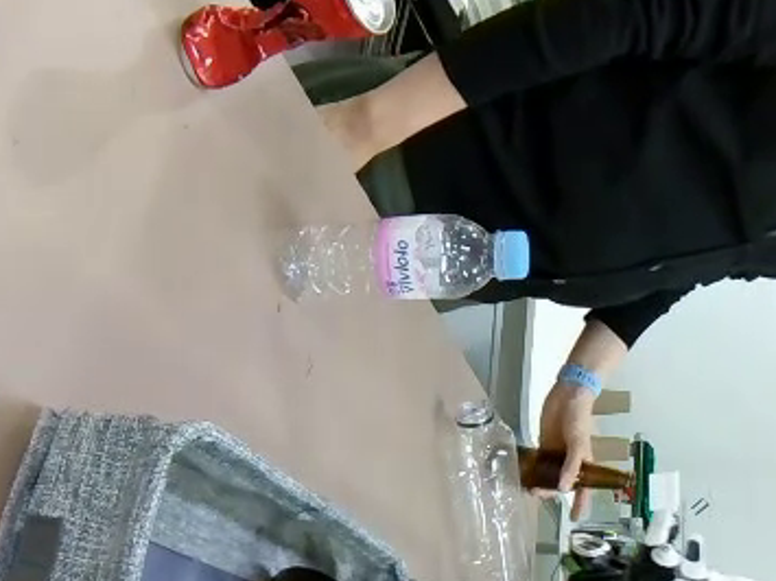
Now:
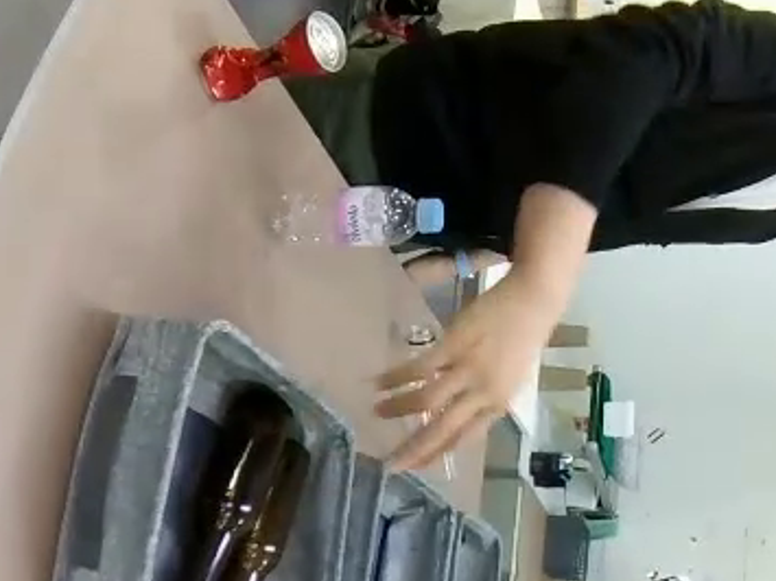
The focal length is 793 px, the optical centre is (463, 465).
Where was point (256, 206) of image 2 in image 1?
[263, 244]
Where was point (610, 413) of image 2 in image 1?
[656, 486]
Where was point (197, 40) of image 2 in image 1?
[177, 1]
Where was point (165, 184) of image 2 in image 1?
[123, 204]
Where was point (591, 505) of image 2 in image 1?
out of view
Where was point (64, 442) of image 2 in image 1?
out of view
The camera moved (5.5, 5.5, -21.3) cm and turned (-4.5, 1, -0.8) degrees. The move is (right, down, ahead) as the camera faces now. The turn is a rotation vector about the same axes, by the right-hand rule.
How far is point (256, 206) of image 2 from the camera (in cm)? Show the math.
Match in image 1: (263, 244)
Lens distortion: too large to triangulate
Depth by eye ≈ 70.1 cm
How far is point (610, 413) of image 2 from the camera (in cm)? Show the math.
Match in image 1: (656, 486)
Lens distortion: small
Corrected for the turn = (656, 486) rotated by (4.5, -1, 0.8) degrees = (642, 426)
Parallax in x = 642 − 610 = 32 px
Pixels from centre = 642 − 463 = 179 px
Depth = (focal length × move right − pixels from centre × move ahead) / parallax = (793 × 5.5 − 179 × (-21.3)) / 32 = (4361.5 − (-3812.7)) / 32 = 8174.2 / 32 = 255.4 cm
